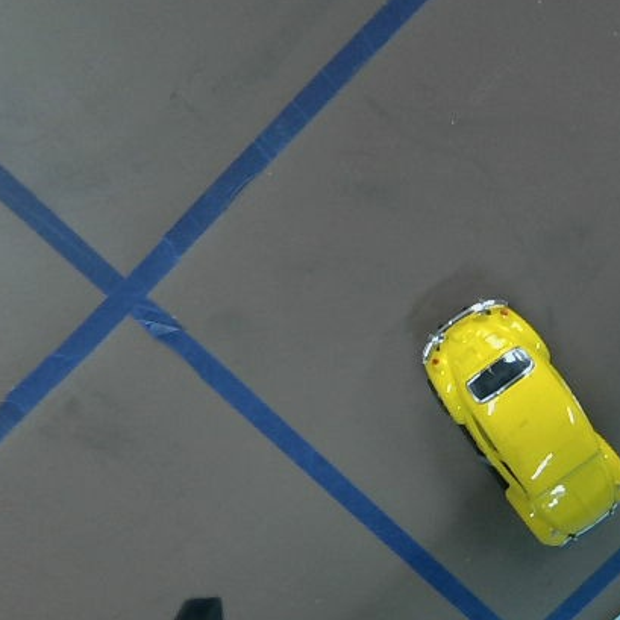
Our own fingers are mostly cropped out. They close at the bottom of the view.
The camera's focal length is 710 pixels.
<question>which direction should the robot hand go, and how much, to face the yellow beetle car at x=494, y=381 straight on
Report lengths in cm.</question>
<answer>3.2 cm right, 3.6 cm up</answer>
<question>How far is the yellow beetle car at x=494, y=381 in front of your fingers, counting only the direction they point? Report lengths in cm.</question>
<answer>11.2 cm</answer>
